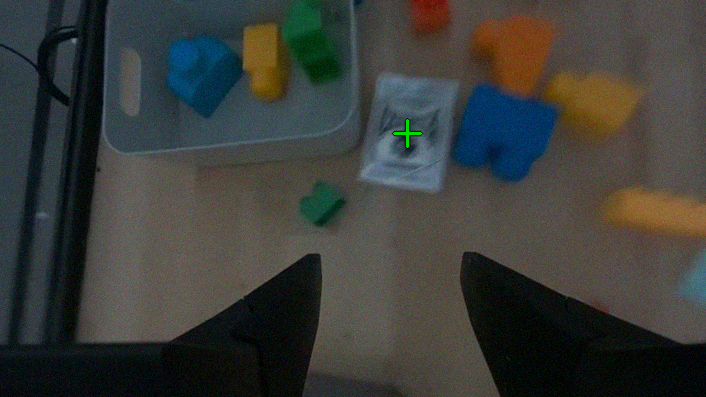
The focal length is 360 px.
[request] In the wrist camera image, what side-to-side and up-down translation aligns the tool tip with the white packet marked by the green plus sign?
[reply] 31 mm right, then 9 mm up
